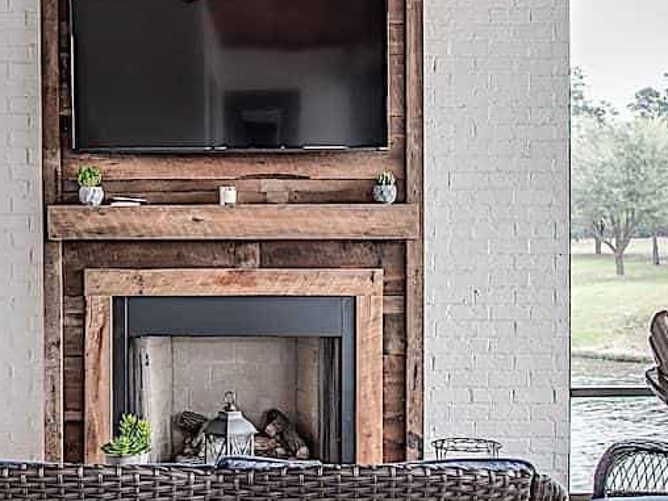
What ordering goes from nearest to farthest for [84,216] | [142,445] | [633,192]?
[142,445]
[84,216]
[633,192]

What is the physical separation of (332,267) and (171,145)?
828mm

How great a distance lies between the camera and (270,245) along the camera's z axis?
17.0ft

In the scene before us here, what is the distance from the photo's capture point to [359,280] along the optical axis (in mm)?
5165

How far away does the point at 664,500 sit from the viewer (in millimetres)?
3898

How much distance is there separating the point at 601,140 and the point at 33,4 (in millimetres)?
2648

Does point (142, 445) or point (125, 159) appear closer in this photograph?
point (142, 445)

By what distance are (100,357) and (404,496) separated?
110 inches

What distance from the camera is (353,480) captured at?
8.09 feet

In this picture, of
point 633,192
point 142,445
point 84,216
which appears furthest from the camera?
point 633,192

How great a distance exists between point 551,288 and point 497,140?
68 cm

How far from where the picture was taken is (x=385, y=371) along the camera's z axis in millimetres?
5217

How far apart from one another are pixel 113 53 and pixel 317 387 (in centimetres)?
162

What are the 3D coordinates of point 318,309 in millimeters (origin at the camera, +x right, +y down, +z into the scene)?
(-63, 242, 5170)

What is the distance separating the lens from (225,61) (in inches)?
202

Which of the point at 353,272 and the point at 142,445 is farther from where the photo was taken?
the point at 353,272

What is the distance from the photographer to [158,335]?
5138 millimetres

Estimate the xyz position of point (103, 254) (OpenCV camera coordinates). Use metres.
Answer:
(-0.94, 0.02, 5.08)

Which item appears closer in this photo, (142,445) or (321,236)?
(142,445)

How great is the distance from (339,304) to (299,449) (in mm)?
629

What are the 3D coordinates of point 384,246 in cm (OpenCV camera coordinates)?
(21, -2, 522)

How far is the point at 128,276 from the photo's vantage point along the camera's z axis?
5.06 meters

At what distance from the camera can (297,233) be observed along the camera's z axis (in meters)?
5.08
